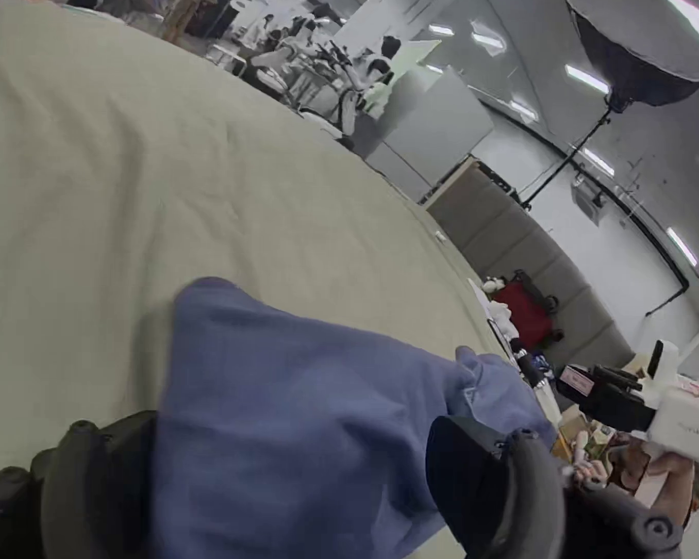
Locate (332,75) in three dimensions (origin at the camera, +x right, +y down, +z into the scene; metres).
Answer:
(-0.125, -2.490, 3.032)

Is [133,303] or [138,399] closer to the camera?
[138,399]

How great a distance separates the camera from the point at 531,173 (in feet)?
20.20

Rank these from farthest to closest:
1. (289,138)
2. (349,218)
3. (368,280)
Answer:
(289,138) > (349,218) > (368,280)

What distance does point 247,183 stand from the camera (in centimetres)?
27.2

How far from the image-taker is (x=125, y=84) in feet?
0.77

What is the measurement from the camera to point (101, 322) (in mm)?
92

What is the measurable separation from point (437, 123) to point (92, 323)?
11.987 ft

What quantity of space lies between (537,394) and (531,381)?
0.139 ft

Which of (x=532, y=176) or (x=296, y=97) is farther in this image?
(x=532, y=176)

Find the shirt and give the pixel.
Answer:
(293,453)

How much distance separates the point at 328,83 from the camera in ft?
10.15

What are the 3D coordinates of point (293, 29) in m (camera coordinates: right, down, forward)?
(-0.522, -2.884, 2.541)

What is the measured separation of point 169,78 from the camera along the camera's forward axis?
350 mm

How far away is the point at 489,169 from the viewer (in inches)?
165.01

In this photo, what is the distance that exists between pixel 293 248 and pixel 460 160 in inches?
150.50

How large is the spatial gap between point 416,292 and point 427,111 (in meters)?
3.25

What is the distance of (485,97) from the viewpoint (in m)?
7.30
